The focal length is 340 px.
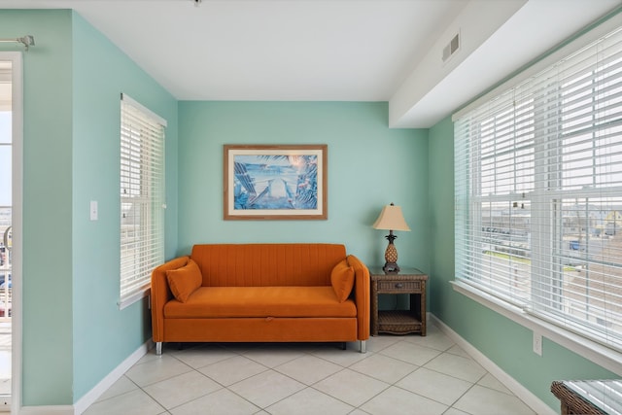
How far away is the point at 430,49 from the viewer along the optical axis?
8.35ft

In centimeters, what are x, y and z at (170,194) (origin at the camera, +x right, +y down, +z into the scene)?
(-146, -13, 354)

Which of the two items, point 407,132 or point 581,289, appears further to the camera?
point 407,132

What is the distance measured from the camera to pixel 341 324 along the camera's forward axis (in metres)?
2.92

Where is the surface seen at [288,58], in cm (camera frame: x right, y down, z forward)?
(-18, -118, 269)

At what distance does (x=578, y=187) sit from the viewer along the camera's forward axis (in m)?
1.82

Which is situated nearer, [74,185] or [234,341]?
[74,185]

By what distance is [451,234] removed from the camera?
10.9ft

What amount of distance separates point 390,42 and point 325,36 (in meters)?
0.48

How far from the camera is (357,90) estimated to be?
11.3 ft

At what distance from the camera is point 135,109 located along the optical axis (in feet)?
9.16

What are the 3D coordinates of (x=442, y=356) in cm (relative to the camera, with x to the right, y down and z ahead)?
(111, 126, 287)

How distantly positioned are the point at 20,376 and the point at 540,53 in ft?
11.8

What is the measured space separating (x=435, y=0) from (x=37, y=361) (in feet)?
10.3

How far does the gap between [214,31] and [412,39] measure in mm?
1366

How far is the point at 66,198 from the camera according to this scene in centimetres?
203

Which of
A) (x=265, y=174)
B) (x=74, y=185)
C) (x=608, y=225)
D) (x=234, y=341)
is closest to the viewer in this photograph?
(x=608, y=225)

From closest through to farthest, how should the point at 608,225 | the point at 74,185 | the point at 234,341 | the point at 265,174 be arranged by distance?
the point at 608,225 → the point at 74,185 → the point at 234,341 → the point at 265,174

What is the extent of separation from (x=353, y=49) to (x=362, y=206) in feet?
5.76

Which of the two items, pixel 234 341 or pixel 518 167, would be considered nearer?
pixel 518 167

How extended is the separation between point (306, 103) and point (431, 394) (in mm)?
2964

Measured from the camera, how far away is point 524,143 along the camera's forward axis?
2248 millimetres

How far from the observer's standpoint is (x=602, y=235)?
1.66 meters
